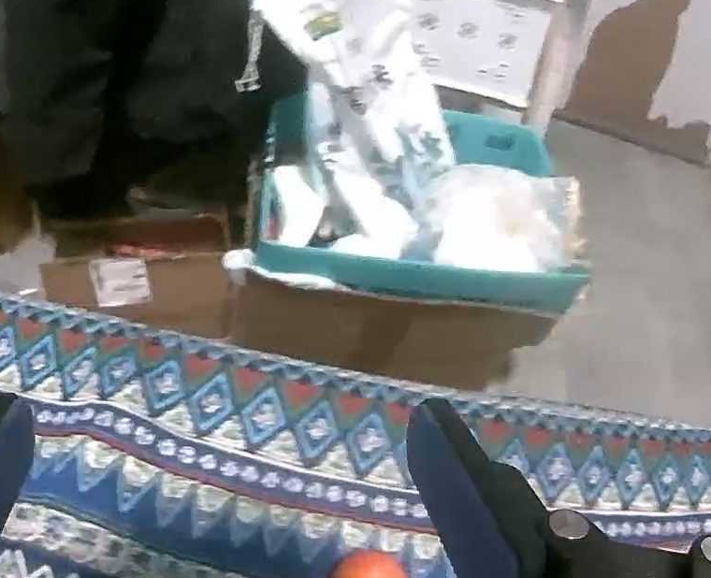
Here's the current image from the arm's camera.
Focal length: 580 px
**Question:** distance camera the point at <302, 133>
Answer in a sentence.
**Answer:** The range from the camera to the point at <302, 133> is 66.6cm.

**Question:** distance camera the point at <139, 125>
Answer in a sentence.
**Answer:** The range from the camera to the point at <139, 125> is 64.6cm.

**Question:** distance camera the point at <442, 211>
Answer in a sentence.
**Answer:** The range from the camera to the point at <442, 211> is 59.3cm.

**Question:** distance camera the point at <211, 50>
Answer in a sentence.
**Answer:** The range from the camera to the point at <211, 50> is 56.0cm.

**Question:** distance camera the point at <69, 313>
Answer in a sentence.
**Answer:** The range from the camera to the point at <69, 313> is 39.3cm.

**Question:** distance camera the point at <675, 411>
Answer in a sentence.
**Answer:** The range from the camera to the point at <675, 411> is 96.5cm.

